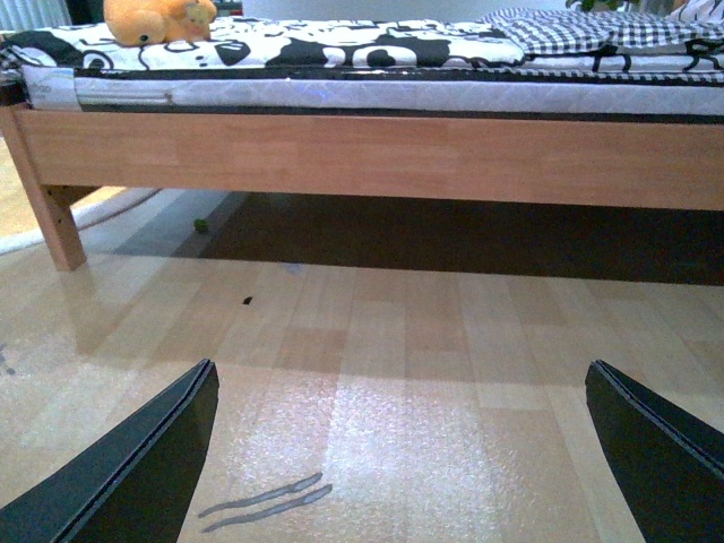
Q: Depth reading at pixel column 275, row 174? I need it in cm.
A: The depth is 97.2 cm.
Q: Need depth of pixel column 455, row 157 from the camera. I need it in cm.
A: The camera is 92.6 cm from pixel column 455, row 157.
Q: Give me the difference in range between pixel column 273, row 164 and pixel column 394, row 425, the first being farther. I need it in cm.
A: Something like 20.3 cm.
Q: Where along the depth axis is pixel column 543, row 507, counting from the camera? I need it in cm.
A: Depth: 61.6 cm.
